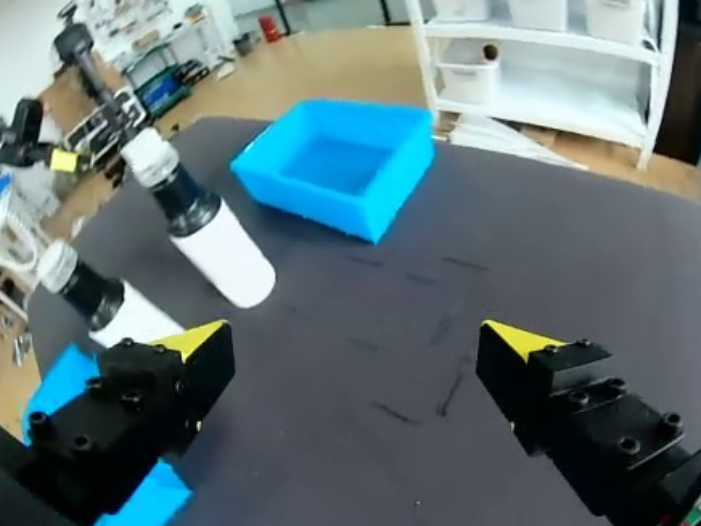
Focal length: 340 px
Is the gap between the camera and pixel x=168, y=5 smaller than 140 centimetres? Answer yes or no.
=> no
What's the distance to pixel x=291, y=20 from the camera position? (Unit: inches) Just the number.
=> 138.3
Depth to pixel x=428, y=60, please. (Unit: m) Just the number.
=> 1.368
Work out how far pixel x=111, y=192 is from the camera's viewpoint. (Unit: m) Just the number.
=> 2.479
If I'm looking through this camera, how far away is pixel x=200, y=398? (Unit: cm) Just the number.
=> 8.7
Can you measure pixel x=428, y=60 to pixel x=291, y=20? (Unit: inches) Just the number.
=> 127.6
